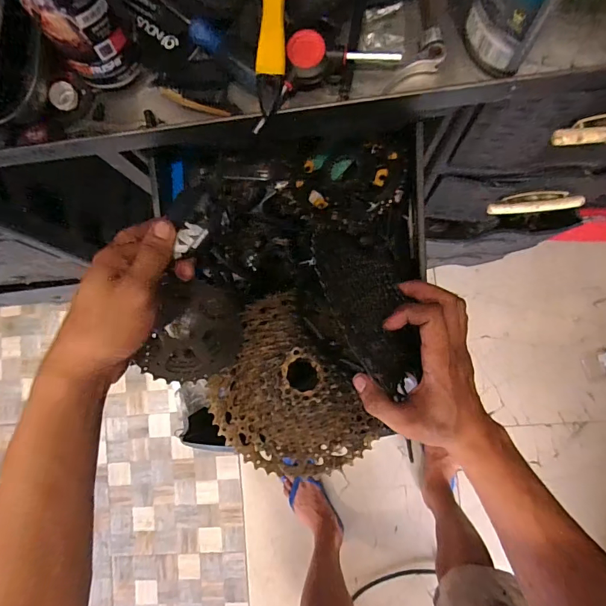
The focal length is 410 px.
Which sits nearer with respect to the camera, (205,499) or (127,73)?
(127,73)

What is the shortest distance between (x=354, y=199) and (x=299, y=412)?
0.886ft

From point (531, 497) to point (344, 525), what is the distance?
37.90 inches

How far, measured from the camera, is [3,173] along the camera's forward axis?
0.657m

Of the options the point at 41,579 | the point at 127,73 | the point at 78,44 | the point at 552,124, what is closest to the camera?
the point at 41,579

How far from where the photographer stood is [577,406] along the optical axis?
110.6cm

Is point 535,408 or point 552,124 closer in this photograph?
point 552,124

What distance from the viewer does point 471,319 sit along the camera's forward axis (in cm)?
119.3

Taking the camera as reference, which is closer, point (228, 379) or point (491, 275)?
point (228, 379)

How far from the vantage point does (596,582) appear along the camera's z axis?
1.035 feet

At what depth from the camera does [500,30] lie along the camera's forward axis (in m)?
0.298

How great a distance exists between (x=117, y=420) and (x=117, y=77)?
1116 mm

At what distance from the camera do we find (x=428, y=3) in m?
0.351

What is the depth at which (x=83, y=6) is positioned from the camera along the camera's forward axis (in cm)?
29.6

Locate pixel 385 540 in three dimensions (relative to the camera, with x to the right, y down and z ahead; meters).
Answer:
(0.226, 0.650, 1.132)

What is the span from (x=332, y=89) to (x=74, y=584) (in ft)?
1.378

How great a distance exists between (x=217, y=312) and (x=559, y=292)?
106.4cm

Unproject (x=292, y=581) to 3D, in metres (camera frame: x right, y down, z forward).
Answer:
(-0.029, 0.755, 1.119)

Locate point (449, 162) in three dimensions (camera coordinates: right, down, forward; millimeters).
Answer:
(200, -191, 562)

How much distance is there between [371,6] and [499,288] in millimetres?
963

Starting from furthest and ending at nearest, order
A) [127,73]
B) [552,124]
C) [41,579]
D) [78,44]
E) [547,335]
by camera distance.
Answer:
[547,335] → [552,124] → [127,73] → [78,44] → [41,579]

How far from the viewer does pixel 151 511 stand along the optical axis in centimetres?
120.2

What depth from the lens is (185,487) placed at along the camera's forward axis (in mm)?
1205
